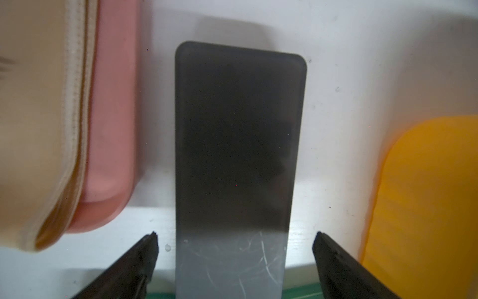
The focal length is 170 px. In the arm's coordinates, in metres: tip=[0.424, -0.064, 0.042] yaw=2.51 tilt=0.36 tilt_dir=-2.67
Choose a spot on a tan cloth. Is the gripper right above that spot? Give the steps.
Tan cloth: pixel (43, 40)
Spot straight below the gripper: (235, 235)
Error right in the image ≈ -0.095 m
Error up in the image ≈ 0.101 m
Image right, in the arm's axes = (cos(yaw), sin(yaw)) = (cos(2.51), sin(2.51)) = (-0.807, 0.590)
Image up, in the arm's axes = (-sin(yaw), cos(yaw)) = (-0.590, -0.807)
Move = error right · image right + error up · image up = -0.095 · (-0.807, 0.590) + 0.101 · (-0.590, -0.807) = (0.017, -0.138) m
New position = tip + move = (0.424, -0.064) + (0.017, -0.138) = (0.441, -0.202) m
Length of the move = √(0.017² + (-0.138)²) = 0.139 m
Lined up (within 0.02 m)? 0.139 ≥ 0.02, so no
